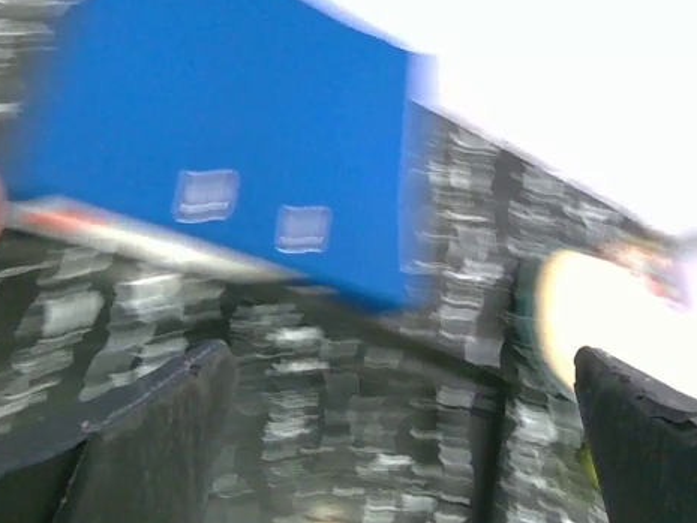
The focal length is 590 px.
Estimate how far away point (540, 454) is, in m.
0.693
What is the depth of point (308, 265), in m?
0.467
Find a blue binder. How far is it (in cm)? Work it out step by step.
Pixel: (210, 108)
Edge pixels: (59, 49), (406, 153)
Span in the image = sqrt((406 - 59)^2 + (153 - 49)^2) = 362 px
True span: about 29.5 cm
Depth = focal length * true span / span in the image = 590 * 29.5 / 362 = 48.1 cm
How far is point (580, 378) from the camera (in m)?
0.146
